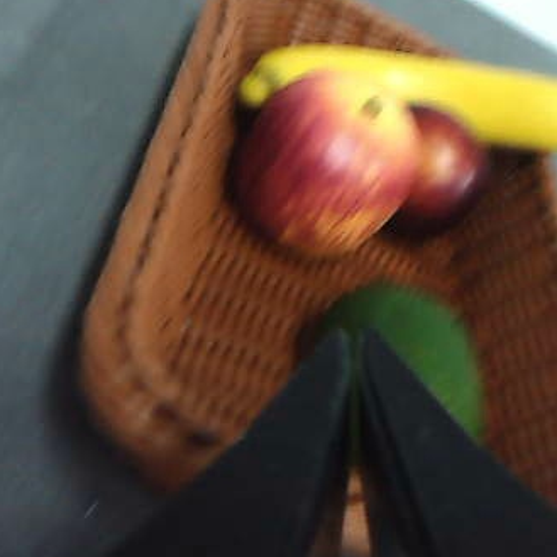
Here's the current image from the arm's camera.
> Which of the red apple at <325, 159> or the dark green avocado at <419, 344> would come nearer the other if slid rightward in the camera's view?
The red apple.
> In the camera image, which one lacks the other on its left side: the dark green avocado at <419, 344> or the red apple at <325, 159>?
The red apple.
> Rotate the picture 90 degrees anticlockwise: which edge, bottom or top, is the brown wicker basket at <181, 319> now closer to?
Bottom.
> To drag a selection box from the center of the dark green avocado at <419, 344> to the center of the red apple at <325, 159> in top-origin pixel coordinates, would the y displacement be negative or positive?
Negative.
